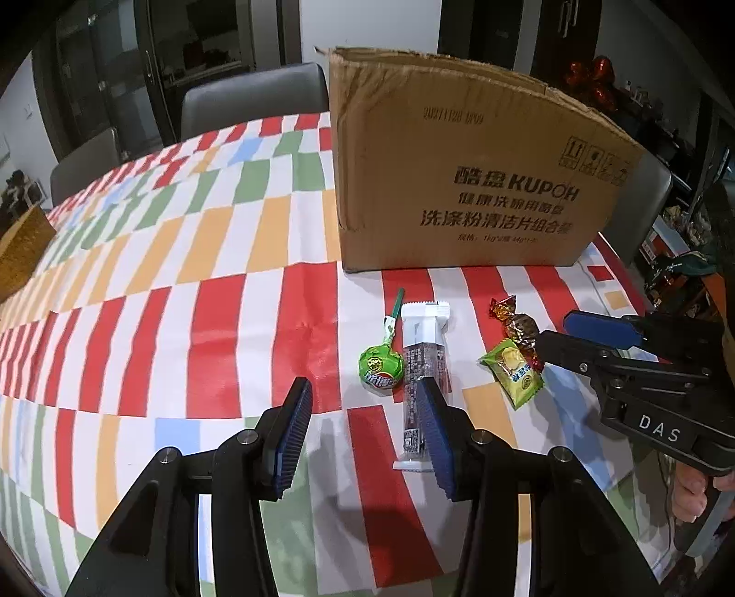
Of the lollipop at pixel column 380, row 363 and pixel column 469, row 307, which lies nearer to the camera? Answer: lollipop at pixel column 380, row 363
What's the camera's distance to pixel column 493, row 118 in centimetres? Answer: 10.9
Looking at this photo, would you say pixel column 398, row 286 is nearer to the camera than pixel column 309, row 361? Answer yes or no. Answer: No
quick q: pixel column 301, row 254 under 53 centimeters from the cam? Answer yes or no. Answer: Yes
